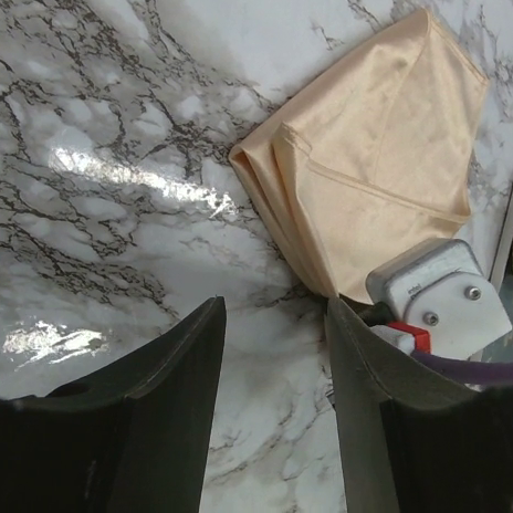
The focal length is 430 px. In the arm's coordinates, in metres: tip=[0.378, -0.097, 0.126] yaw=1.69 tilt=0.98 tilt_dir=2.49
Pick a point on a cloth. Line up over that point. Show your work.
Cloth: pixel (353, 175)
Going straight down, the gripper lands at: (127, 255)
Error right in the picture ≈ 0.184 m
Error up in the picture ≈ 0.033 m
Picture right, in the arm's axes = (cos(yaw), sin(yaw)) = (cos(1.69), sin(1.69)) = (-0.119, 0.993)
Picture up, in the arm's axes = (-sin(yaw), cos(yaw)) = (-0.993, -0.119)
Move = error right * picture right + error up * picture up = 0.184 * (-0.119, 0.993) + 0.033 * (-0.993, -0.119) = (-0.055, 0.179) m
Goal = tip + move = (0.378, -0.097) + (-0.055, 0.179) = (0.323, 0.082) m
Distance to move = sqrt((-0.055)^2 + 0.179^2) = 0.187 m
Lined up already (within 0.02 m)? 0.187 >= 0.02, so no
